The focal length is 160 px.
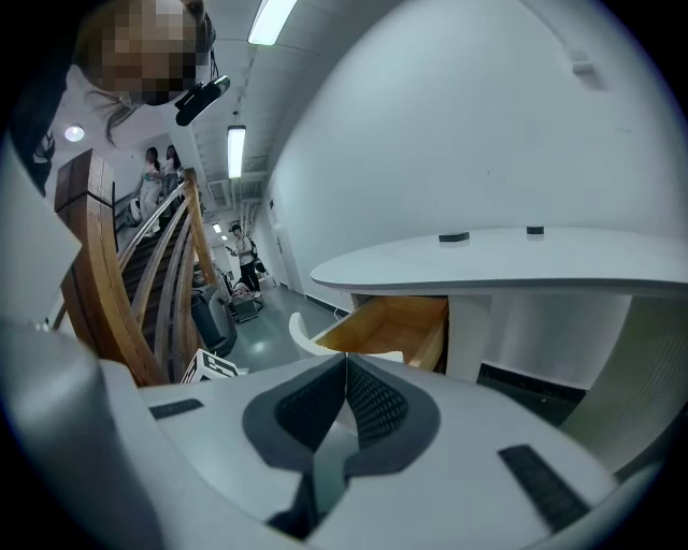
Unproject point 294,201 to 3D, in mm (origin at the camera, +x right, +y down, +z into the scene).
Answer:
(-671, -991, 1949)

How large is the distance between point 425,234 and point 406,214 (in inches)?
5.92

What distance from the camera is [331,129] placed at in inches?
39.54

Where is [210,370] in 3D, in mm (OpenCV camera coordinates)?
(-148, 102, 132)

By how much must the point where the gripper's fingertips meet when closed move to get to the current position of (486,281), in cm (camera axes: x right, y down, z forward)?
(16.0, -4.8, 3.7)

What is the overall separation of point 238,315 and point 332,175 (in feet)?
7.530

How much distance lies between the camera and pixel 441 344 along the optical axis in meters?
0.300

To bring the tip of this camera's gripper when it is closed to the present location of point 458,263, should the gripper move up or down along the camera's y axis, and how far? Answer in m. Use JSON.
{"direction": "up", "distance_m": 0.074}

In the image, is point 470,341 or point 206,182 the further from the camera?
point 206,182

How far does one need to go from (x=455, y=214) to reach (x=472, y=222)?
0.084 meters

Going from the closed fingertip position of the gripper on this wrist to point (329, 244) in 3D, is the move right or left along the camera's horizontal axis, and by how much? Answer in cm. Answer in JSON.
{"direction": "left", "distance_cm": 15.0}

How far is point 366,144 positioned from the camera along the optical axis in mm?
834

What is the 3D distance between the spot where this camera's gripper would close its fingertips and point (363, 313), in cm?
34.8

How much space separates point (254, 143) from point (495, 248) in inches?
123.59

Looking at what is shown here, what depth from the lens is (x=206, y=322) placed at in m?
1.277

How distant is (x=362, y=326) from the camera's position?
0.443m

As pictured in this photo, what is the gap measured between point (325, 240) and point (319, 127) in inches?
41.48

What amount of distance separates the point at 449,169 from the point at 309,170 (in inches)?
53.41

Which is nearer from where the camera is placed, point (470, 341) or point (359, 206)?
point (470, 341)

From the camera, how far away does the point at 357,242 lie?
121.9 centimetres

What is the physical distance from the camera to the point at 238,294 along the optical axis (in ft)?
7.626

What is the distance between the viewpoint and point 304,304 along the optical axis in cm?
254.3

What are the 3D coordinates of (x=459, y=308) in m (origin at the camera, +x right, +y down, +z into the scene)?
(0.210, 0.058, 0.260)

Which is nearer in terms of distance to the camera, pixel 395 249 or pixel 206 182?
pixel 395 249

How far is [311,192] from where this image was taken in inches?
60.69

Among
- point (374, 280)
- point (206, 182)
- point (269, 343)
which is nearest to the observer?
point (374, 280)

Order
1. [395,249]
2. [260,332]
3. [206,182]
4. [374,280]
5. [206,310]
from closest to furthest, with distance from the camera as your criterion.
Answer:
[374,280], [395,249], [206,310], [260,332], [206,182]
